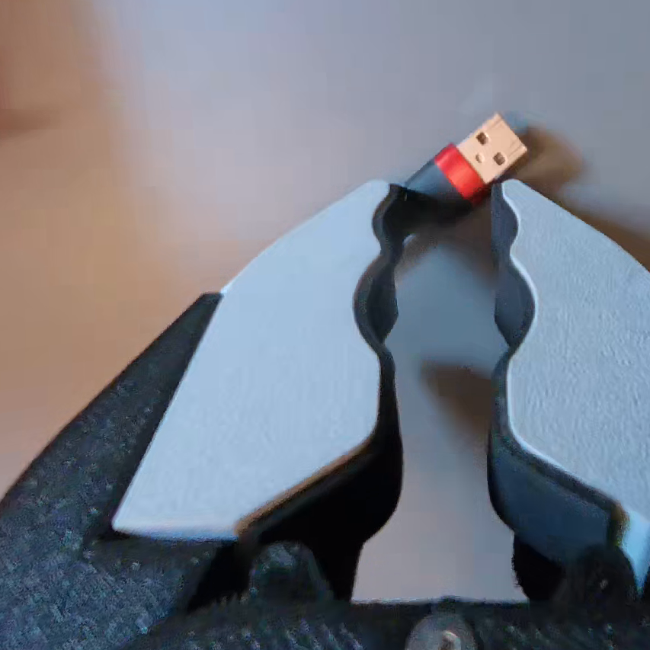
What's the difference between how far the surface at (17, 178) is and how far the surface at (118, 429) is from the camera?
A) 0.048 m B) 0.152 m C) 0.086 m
C)
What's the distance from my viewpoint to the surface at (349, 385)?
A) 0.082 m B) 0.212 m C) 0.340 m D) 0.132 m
A)
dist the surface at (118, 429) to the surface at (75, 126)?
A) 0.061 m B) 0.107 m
B)
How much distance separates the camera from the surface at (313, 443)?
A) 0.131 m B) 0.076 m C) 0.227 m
B)
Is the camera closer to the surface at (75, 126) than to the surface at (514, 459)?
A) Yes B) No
B)
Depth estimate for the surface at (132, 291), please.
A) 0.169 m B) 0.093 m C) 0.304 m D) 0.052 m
A)
